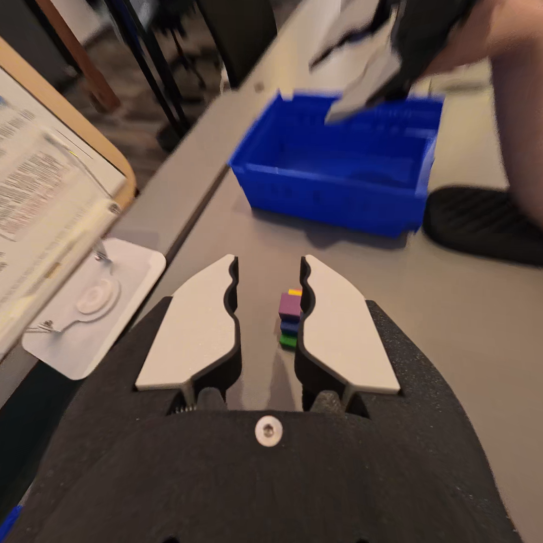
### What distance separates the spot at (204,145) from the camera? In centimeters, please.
The depth is 57.1 centimetres.

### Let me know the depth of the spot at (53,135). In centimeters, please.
It's roughly 24.6 centimetres from the lens.

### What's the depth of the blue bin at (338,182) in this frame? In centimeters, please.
The camera is 30.2 centimetres from the blue bin at (338,182).

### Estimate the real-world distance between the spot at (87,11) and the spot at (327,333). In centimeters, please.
About 587.2 centimetres.

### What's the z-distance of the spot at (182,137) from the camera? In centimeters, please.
Depth: 180.8 centimetres.

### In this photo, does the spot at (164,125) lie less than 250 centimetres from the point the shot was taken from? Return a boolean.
true

